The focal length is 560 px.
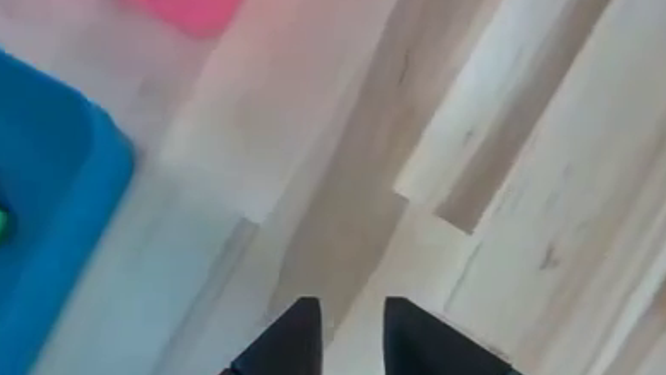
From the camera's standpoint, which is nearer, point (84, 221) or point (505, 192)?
point (84, 221)

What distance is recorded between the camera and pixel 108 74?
27.4cm

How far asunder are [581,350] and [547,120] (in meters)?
0.110

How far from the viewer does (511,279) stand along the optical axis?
264mm

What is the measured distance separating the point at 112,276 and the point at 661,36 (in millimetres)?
287

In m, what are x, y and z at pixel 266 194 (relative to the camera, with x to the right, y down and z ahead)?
(-0.033, 0.004, 0.268)

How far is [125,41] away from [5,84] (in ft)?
0.210

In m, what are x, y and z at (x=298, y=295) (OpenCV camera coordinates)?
(-0.017, 0.052, 0.264)

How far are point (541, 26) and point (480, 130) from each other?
5.8cm

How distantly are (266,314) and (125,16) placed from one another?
16.2 centimetres

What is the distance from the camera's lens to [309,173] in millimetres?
269

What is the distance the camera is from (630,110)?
0.883 ft

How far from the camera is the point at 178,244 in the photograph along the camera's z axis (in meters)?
0.267

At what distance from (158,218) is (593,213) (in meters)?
0.208

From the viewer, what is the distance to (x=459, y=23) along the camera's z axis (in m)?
0.273

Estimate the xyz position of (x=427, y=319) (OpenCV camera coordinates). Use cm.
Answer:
(1.6, 2.3, 9.4)

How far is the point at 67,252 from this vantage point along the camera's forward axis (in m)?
0.231

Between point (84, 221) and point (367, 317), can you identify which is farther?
point (367, 317)

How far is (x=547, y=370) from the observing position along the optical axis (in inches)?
10.24

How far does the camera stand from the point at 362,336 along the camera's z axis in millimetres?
262
